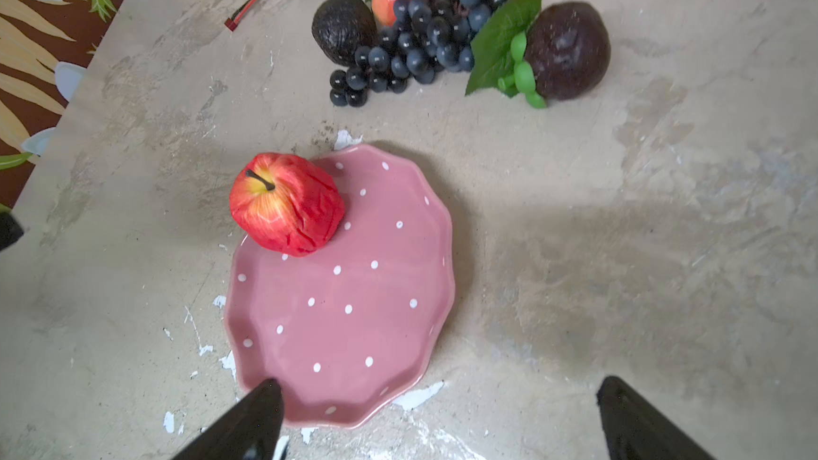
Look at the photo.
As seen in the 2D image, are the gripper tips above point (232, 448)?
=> Yes.
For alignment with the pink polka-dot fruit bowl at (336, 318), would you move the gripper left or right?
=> Hmm, left.
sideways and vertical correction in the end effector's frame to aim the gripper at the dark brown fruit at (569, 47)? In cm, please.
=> In the gripper frame, pointing the fingers straight at the dark brown fruit at (569, 47) calls for a shift of 8.2 cm to the right and 8.8 cm up.
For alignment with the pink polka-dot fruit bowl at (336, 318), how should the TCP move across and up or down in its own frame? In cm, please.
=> You'd move 7.8 cm to the left and 8.5 cm down.
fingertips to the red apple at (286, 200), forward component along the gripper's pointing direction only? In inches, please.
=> Approximately 5.0 in.
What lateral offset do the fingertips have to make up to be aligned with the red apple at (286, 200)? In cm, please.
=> That's 10.0 cm to the left.
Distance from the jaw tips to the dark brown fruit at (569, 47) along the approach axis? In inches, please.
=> 6.5 in in the pointing direction.
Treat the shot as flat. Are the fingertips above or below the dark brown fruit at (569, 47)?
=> The fingertips appear below the dark brown fruit at (569, 47) in the shot.
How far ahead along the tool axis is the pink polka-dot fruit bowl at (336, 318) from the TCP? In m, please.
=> Something like 0.121 m.
